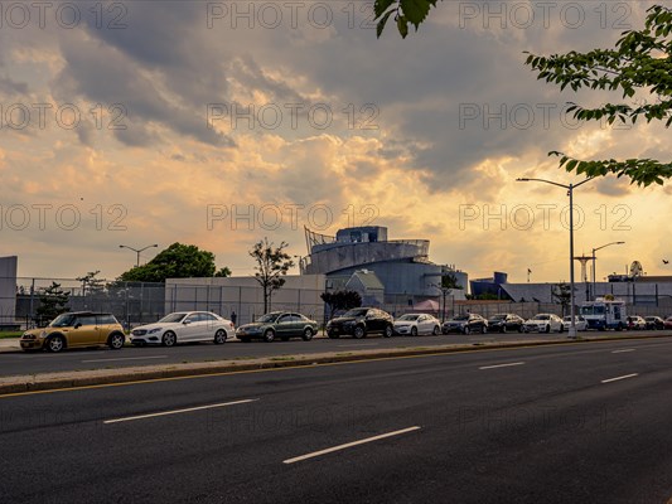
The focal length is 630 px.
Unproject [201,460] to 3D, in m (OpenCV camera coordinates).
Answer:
(-1.54, 2.39, 7.14)

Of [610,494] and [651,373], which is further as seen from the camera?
[651,373]

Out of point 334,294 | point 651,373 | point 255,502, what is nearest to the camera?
point 255,502

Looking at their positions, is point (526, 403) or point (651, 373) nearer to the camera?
point (526, 403)

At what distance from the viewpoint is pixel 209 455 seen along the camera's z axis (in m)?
7.38

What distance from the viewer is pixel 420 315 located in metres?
42.5

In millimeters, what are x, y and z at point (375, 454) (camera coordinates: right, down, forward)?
(476, 2467, 7626)

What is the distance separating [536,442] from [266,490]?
4214 mm

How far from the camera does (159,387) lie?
13.0 metres

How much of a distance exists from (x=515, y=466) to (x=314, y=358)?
11897 millimetres

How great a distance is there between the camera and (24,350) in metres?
23.7

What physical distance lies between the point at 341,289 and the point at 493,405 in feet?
184

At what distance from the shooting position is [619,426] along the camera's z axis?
394 inches

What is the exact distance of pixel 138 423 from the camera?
9.04 metres

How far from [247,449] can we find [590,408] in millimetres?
6902

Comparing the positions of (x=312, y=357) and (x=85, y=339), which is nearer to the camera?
(x=312, y=357)

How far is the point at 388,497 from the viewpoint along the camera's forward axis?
6024 mm

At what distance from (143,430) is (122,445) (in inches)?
35.5

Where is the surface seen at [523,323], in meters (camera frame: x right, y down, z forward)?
(15.94, 6.05, 53.21)

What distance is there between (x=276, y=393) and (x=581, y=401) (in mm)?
6020

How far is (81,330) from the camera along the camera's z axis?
24.6 m

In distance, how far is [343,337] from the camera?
39631 millimetres

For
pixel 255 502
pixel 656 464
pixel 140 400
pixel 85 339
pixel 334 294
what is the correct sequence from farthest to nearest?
pixel 334 294
pixel 85 339
pixel 140 400
pixel 656 464
pixel 255 502
